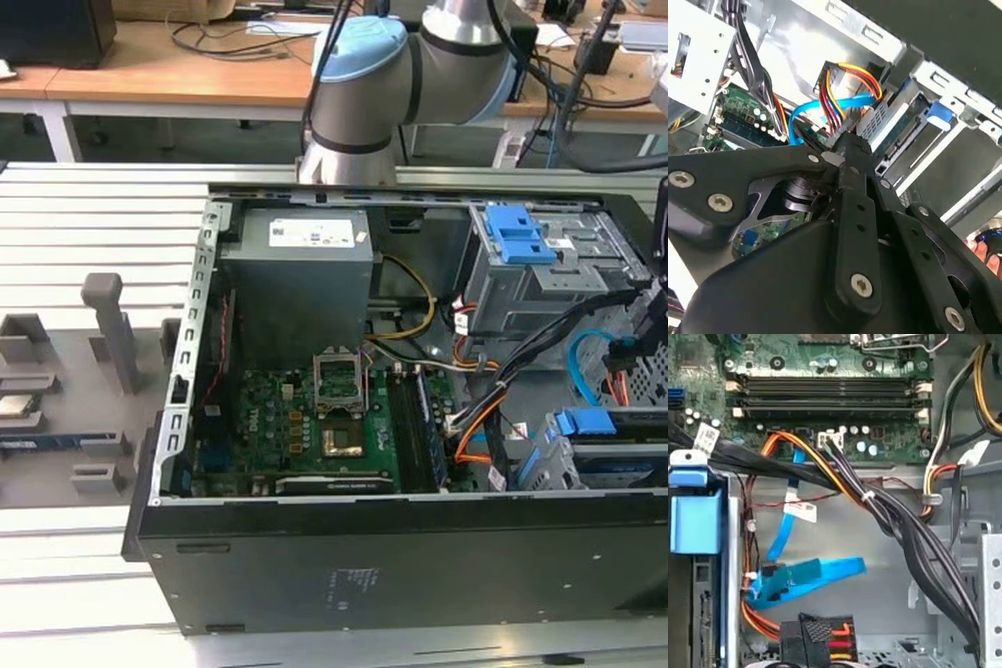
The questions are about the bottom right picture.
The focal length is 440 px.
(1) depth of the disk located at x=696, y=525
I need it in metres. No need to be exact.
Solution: 0.20 metres.
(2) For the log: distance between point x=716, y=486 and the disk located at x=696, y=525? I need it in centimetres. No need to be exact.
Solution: 2 centimetres.
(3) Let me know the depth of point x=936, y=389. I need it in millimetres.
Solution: 369 millimetres.
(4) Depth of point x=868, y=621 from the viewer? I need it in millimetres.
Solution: 367 millimetres.
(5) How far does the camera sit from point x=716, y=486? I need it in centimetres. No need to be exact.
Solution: 21 centimetres.
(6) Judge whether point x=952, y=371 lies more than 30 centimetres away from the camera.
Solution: Yes.
